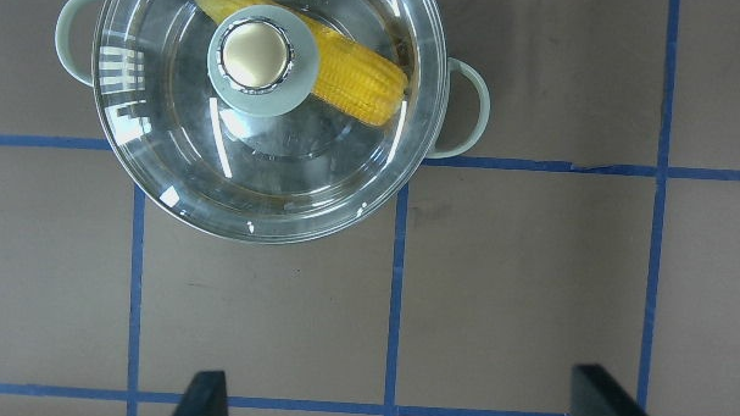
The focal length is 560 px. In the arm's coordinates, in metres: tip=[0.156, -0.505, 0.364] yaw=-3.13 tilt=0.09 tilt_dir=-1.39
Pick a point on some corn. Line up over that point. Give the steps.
Corn: at (344, 83)
Where the gripper would land: (373, 231)
Offset right in the image ~ -0.022 m
Offset up in the image ~ 0.123 m
Image right, in the arm's axes = (cos(yaw), sin(yaw)) = (cos(-3.13), sin(-3.13)) = (-1.000, -0.012)
Image up, in the arm's axes = (-sin(yaw), cos(yaw)) = (0.012, -1.000)
Move = offset right * image right + offset up * image up = -0.022 * (-1.000, -0.012) + 0.123 * (0.012, -1.000) = (0.023, -0.123) m
Goal = tip + move = (0.156, -0.505) + (0.023, -0.123) = (0.179, -0.628) m
Length of the move = sqrt(0.023**2 + (-0.123)**2) = 0.125 m
Lined up already (within 0.02 m)? 0.125 >= 0.02, so no
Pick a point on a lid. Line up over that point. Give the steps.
Lid: at (327, 177)
Where the gripper would land: (373, 231)
Offset right in the image ~ -0.036 m
Offset up in the image ~ 0.052 m
Image right, in the arm's axes = (cos(yaw), sin(yaw)) = (cos(-3.13), sin(-3.13)) = (-1.000, -0.012)
Image up, in the arm's axes = (-sin(yaw), cos(yaw)) = (0.012, -1.000)
Move = offset right * image right + offset up * image up = -0.036 * (-1.000, -0.012) + 0.052 * (0.012, -1.000) = (0.037, -0.052) m
Goal = tip + move = (0.156, -0.505) + (0.037, -0.052) = (0.193, -0.557) m
Length of the move = sqrt(0.037**2 + (-0.052)**2) = 0.064 m
Lined up already (within 0.02 m)? 0.064 >= 0.02, so no
